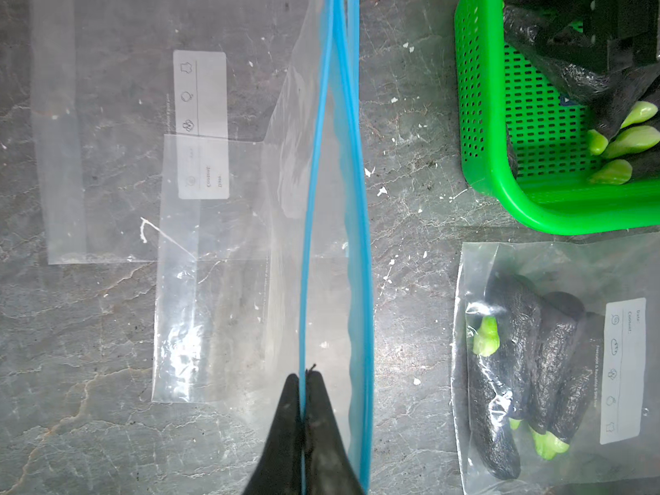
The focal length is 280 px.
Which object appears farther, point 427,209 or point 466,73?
point 427,209

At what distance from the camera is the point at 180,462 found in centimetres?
29.9

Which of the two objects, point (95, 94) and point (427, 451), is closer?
point (95, 94)

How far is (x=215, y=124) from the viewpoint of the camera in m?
0.27

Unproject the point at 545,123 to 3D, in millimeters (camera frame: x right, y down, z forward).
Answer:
(225, -123, 310)

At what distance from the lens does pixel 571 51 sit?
27.1 cm

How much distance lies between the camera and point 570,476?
0.36 m

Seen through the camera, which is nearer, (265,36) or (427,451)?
(265,36)

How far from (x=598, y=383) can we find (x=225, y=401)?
397 mm

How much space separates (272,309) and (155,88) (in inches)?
9.68

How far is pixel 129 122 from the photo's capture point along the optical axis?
260mm

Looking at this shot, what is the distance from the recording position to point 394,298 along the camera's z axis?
314mm

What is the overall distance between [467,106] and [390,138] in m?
0.07

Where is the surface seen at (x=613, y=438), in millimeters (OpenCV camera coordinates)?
(325, 207, 364)

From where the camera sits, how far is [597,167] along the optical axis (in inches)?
12.69

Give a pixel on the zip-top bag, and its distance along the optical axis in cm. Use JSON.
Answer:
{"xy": [218, 300], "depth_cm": 28.8}

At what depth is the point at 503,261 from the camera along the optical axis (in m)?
0.32

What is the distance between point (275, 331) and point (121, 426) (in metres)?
0.19
